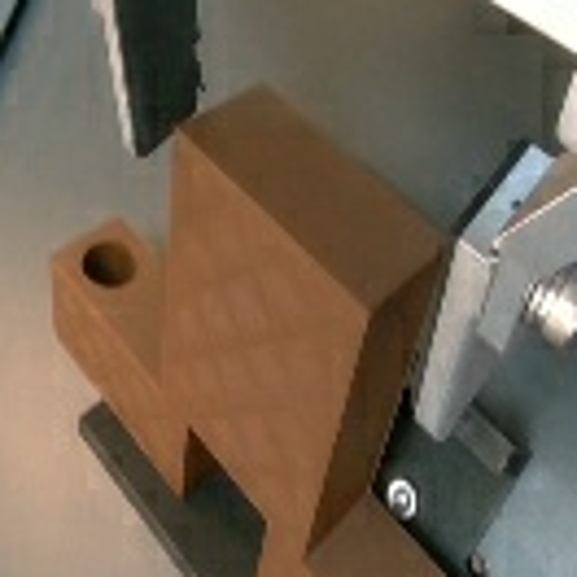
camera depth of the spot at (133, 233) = 25 centimetres
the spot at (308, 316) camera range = 15 centimetres
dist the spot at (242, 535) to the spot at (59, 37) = 20 centimetres
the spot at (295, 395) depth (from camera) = 16 centimetres
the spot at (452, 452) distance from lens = 21 centimetres
